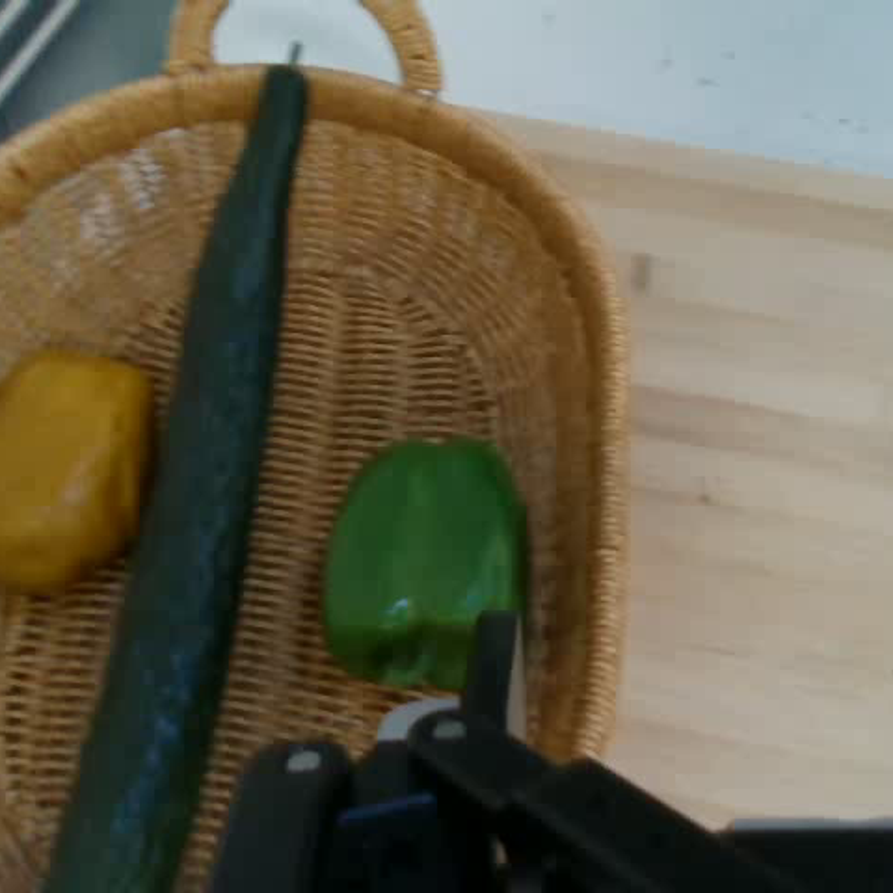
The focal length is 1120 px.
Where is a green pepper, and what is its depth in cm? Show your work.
Location: (421, 559)
Opposite edges: (425, 441), (425, 685)
Apparent size = 685 - 441 = 244 px
Physical size ~ 8.2 cm
Depth = focal length * physical size / apparent size = 1120 * 8.2 / 244 = 37.6 cm
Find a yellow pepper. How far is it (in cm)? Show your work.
Location: (56, 469)
Opposite edges: (36, 592), (73, 353)
Apparent size = sqrt((73 - 36)**2 + (592 - 353)**2) = 242 px
Physical size ~ 8.3 cm
Depth = focal length * physical size / apparent size = 1120 * 8.3 / 242 = 38.4 cm
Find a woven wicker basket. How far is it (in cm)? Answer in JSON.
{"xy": [575, 371], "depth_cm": 43.7}
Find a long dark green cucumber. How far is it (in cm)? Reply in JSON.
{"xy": [194, 503], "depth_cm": 37.7}
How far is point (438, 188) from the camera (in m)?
0.463
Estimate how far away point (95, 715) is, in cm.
35.5
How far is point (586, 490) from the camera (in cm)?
40.4
